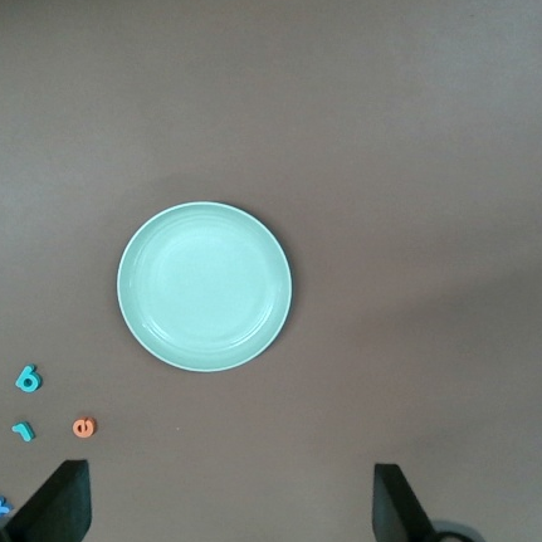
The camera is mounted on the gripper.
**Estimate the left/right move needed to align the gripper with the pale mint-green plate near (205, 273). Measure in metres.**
Roughly 0.059 meters to the left.

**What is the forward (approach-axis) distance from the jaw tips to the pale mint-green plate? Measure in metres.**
Approx. 0.415 meters.

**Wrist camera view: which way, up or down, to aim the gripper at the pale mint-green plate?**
Up from the camera's view.

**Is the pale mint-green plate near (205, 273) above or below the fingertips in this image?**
The pale mint-green plate near (205, 273) appears above the fingertips in the image.

